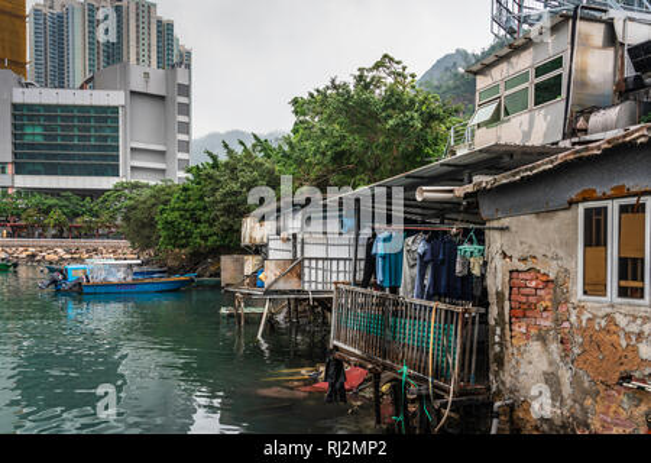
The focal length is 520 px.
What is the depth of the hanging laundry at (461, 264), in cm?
798.4
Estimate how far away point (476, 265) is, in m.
7.785
